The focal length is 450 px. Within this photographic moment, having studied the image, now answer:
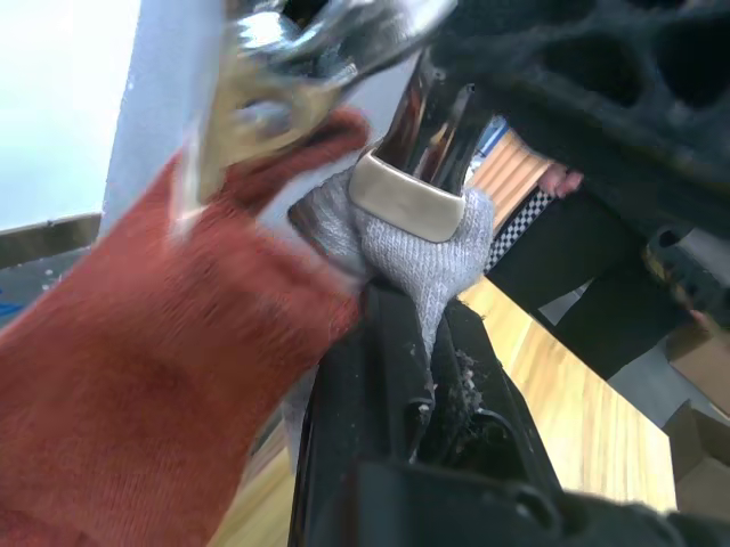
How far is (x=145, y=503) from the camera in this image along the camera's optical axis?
0.268 ft

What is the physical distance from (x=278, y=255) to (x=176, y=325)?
22mm

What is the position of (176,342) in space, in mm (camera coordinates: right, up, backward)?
(-33, -12, -77)

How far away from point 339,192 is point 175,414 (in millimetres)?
49

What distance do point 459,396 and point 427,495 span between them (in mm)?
18

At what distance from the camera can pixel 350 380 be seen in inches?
2.49

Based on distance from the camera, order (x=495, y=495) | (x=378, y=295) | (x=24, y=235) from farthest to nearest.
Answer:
(x=24, y=235)
(x=378, y=295)
(x=495, y=495)

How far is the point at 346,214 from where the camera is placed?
78 mm

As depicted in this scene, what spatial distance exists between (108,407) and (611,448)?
50.1cm

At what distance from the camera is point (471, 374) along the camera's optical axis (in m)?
0.066

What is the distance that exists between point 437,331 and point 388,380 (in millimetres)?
17

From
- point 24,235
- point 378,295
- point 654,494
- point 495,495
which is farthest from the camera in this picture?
point 24,235

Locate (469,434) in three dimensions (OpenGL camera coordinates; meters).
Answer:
(0.014, -0.022, -0.061)

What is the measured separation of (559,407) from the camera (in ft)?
1.531

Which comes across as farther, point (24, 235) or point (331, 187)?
point (24, 235)

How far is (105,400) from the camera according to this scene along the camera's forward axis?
3.17 inches

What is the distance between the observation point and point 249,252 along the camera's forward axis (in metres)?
0.075

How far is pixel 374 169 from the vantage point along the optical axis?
0.077m

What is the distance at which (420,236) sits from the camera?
7.7cm

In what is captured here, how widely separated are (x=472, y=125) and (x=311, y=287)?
0.036 meters

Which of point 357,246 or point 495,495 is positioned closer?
point 495,495

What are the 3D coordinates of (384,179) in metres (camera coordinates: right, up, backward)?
(0.003, 0.016, -0.076)
